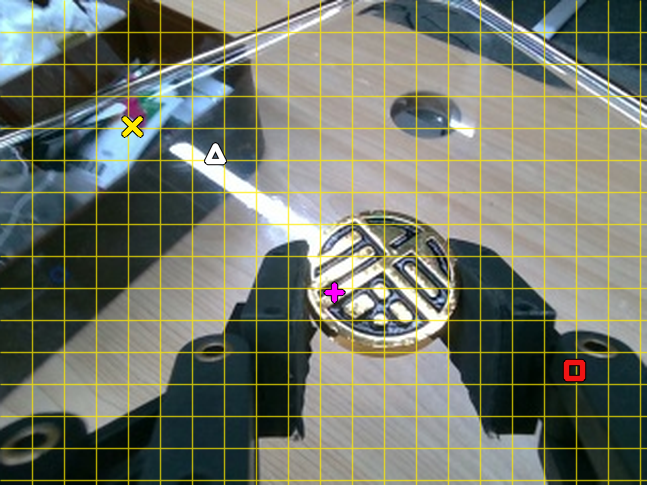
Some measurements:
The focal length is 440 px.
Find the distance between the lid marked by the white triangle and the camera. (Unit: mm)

The lid marked by the white triangle appears at a camera distance of 246 millimetres.

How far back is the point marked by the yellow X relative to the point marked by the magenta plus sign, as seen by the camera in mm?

In this image, the point marked by the yellow X is behind the point marked by the magenta plus sign by roughly 153 millimetres.

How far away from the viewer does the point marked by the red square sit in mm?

The camera is separated from the point marked by the red square by 61 millimetres.

